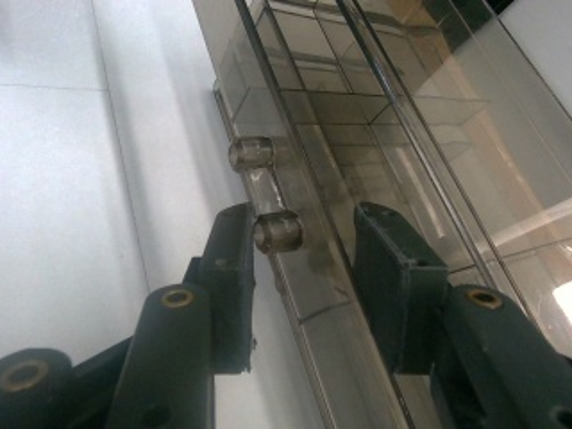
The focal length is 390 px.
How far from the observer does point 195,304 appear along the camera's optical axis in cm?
6.6

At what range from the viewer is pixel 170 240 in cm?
18.1

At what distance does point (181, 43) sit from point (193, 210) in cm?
11.5

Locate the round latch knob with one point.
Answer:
(277, 233)

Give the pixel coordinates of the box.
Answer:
(392,115)

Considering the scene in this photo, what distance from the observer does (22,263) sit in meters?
0.15

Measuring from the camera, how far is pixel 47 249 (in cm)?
15.5

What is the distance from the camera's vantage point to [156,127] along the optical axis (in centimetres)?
20.4

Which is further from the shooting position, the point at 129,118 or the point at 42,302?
the point at 129,118

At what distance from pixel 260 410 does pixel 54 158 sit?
0.14 meters

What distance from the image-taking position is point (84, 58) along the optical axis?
20.2 centimetres

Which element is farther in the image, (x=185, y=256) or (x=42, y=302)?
(x=185, y=256)

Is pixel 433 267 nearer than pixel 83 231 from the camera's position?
Yes

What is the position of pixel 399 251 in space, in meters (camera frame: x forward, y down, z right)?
(0.080, 0.007, 0.023)

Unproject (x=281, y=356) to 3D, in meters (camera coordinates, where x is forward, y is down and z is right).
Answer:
(0.180, 0.066, -0.002)

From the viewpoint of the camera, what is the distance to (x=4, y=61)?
0.18 meters

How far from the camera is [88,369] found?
0.06 meters

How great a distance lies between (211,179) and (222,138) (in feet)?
0.10
